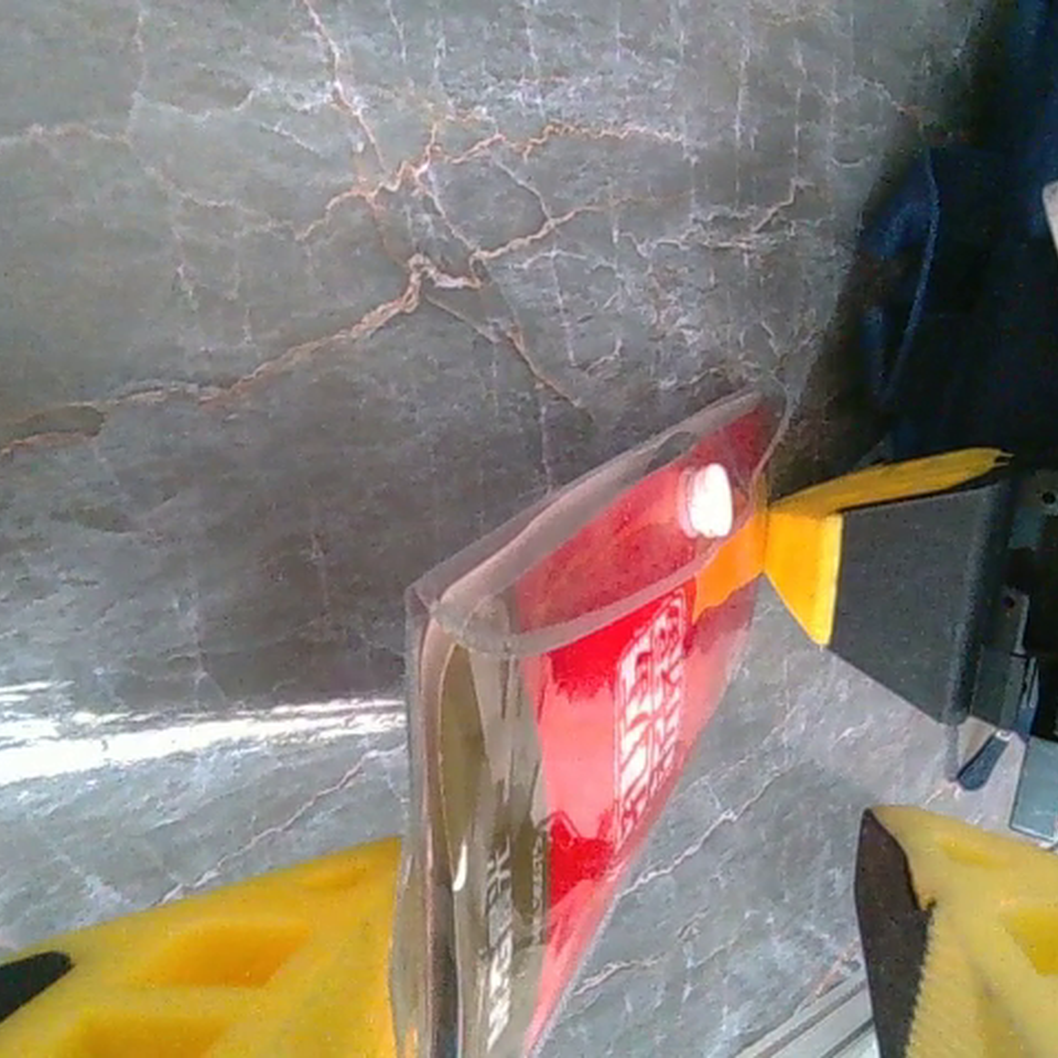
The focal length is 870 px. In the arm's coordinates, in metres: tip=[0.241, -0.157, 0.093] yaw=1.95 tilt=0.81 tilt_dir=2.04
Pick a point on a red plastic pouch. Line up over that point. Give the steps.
Red plastic pouch: at (567, 787)
Spot straight below the gripper: (543, 781)
Error right in the image ~ 0.003 m
Error up in the image ~ -0.002 m
Image right, in the arm's axes = (cos(yaw), sin(yaw)) = (cos(1.95), sin(1.95)) = (-0.370, 0.929)
Image up, in the arm's axes = (-sin(yaw), cos(yaw)) = (-0.929, -0.370)
Move = error right * image right + error up * image up = 0.003 * (-0.370, 0.929) + (-0.002) * (-0.929, -0.370) = (0.001, 0.004) m
Goal = tip + move = (0.241, -0.157) + (0.001, 0.004) = (0.242, -0.153) m
Distance to move = sqrt(0.001**2 + 0.004**2) = 0.004 m
Already lined up (within 0.02 m)? 0.004 < 0.02, so yes
